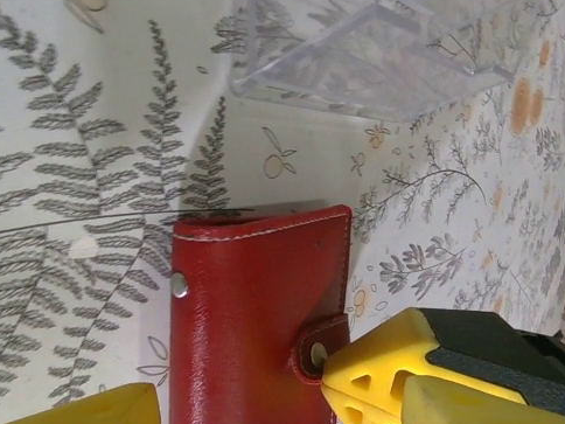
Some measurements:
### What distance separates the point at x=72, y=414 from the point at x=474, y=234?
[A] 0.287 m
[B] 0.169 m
A

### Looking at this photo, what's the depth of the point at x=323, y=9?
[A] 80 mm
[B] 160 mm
B

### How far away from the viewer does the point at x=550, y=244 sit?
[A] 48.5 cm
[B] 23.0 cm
A

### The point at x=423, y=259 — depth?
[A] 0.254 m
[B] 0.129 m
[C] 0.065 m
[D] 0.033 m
A

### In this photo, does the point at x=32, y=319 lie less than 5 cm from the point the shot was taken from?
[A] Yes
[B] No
B

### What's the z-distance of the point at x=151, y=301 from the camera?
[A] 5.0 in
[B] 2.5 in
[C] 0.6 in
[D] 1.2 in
A

